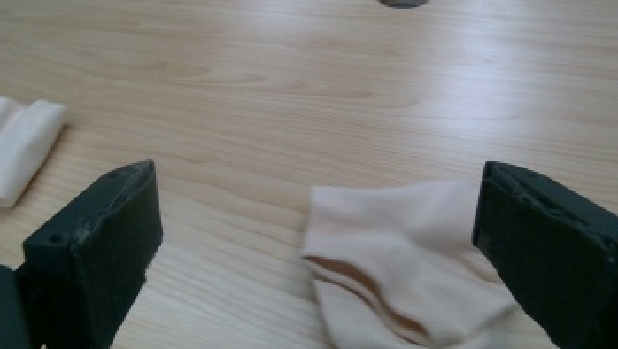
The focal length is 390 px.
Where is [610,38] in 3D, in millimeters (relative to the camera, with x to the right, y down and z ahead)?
(236, -107, 310)

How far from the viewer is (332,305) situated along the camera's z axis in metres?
0.16

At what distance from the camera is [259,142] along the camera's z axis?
252 millimetres

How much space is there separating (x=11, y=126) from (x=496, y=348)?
323mm

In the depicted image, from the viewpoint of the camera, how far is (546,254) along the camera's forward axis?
75 millimetres

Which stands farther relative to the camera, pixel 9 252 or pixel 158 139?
pixel 158 139

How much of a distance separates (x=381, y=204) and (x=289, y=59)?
174 mm

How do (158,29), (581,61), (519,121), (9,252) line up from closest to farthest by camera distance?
(9,252)
(519,121)
(581,61)
(158,29)

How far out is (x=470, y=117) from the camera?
257 mm

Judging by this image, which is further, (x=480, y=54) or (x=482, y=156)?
(x=480, y=54)

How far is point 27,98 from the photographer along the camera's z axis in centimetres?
30.1

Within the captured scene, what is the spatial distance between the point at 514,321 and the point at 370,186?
9.2 cm

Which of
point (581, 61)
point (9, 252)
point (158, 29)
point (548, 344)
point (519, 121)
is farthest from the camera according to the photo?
point (158, 29)

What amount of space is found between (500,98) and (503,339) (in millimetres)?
166

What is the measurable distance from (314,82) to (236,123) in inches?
2.74

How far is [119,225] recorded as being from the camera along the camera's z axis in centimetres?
7.0

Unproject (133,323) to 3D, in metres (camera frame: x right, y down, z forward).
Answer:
(-0.081, 0.069, 0.176)

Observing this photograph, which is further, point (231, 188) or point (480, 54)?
point (480, 54)

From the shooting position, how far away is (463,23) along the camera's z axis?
13.28 inches

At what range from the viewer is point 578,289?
6.9cm

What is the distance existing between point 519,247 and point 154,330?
15.6cm

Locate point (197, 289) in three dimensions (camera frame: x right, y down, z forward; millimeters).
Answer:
(-54, 56, 186)

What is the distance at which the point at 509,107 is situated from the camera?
0.26 meters
